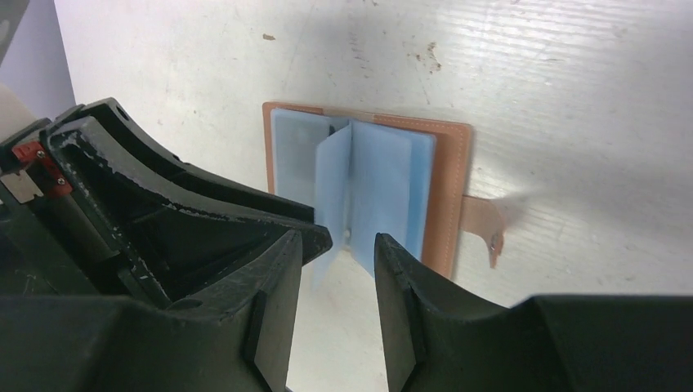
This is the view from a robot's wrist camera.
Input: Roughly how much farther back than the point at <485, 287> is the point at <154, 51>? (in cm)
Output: 13.7
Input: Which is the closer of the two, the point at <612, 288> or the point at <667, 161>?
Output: point at <667, 161>
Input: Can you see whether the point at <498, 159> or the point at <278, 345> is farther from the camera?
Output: point at <498, 159>
